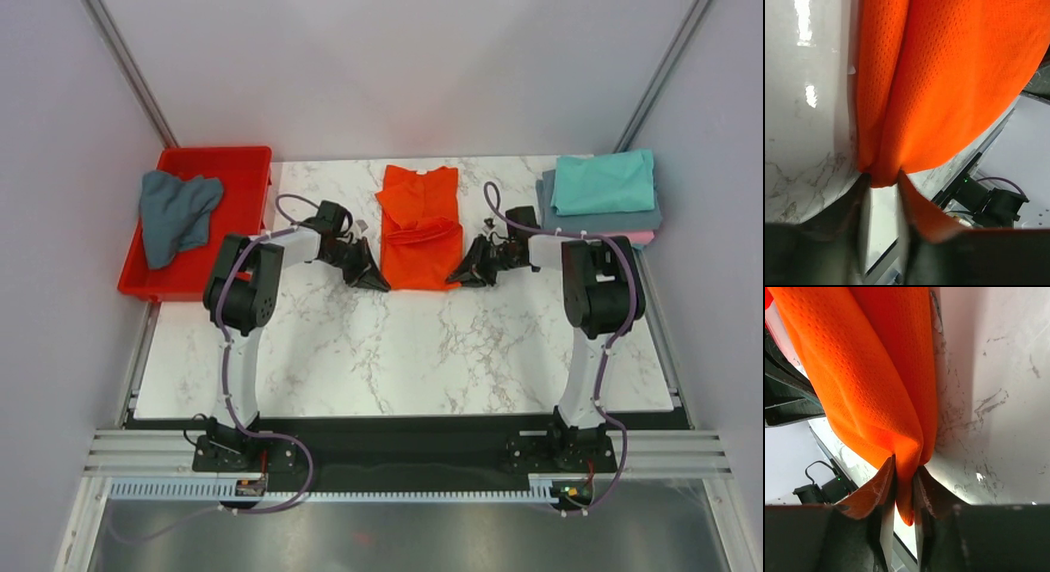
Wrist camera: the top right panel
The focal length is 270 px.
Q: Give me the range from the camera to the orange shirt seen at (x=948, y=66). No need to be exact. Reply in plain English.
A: Looking through the camera, the orange shirt seen at (x=948, y=66) is about 11 centimeters away.
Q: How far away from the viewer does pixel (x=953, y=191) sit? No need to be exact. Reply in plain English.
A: Pixel (x=953, y=191) is at a depth of 58 centimeters.
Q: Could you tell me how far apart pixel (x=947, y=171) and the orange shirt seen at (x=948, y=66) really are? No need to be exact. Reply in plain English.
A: distance from pixel (x=947, y=171) to the orange shirt seen at (x=948, y=66) is roughly 33 centimeters
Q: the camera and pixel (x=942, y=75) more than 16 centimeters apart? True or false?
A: False.
